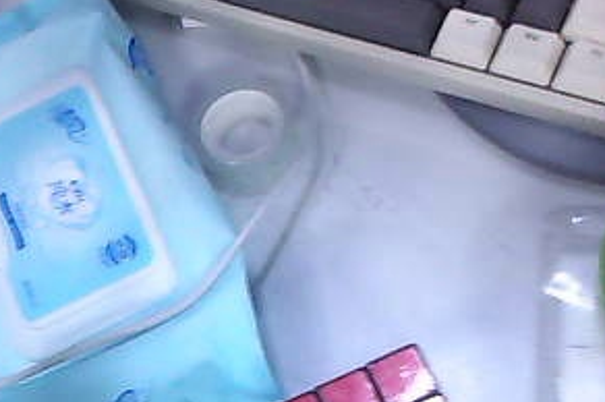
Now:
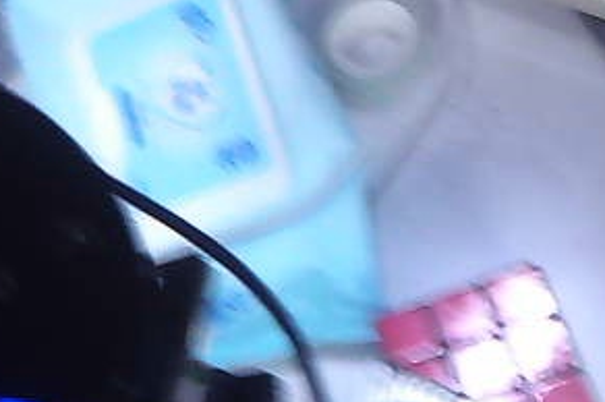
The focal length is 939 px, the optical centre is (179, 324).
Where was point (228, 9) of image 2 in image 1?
[99, 108]
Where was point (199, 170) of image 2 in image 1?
[82, 268]
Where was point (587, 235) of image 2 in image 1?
[465, 304]
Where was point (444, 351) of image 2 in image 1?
out of view
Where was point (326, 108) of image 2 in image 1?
[201, 199]
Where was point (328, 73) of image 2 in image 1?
[202, 164]
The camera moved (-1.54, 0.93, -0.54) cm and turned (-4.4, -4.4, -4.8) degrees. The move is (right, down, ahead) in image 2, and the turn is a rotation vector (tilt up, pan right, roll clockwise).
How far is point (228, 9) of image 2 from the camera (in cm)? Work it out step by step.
Same point in image 1: (99, 108)
Lens distortion: small
With the camera's turn undone = (99, 108) rotated by (4.4, 4.4, 4.8) degrees = (192, 28)
Disparity in x = 192 − 228 = -36 px
Pixels from centre = 192 − 179 = 13 px
Depth = (focal length × move right − pixels from centre × move ahead) ÷ disparity = (939 × (-1.54) − 13 × (-0.54)) ÷ (-36) = (-1446.06 − (-7.02)) ÷ (-36) = -1439.04 ÷ (-36) = 40.0 cm
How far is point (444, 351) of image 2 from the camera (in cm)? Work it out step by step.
Same point in image 1: out of view, so can't triangulate
Depth by eye ≈ 31.5 cm
